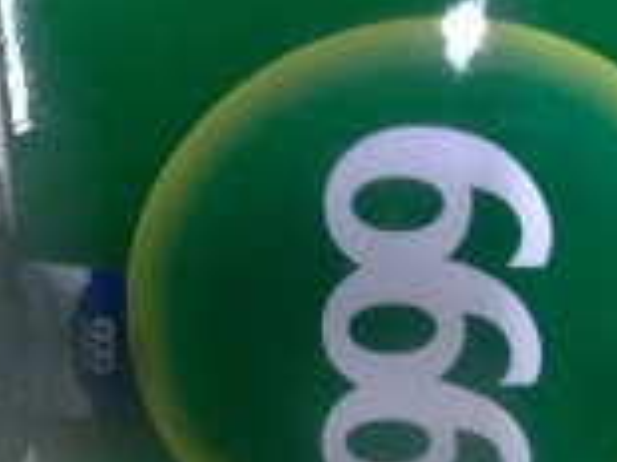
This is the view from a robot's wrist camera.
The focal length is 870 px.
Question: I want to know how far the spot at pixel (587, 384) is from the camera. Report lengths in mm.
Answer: 80

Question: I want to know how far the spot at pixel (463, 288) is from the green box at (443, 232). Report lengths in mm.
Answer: 5

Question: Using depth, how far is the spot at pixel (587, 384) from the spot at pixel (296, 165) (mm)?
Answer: 33

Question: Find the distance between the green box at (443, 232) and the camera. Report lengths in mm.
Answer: 75

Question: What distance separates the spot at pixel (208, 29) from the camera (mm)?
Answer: 71

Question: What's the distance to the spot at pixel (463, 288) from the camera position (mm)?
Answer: 77

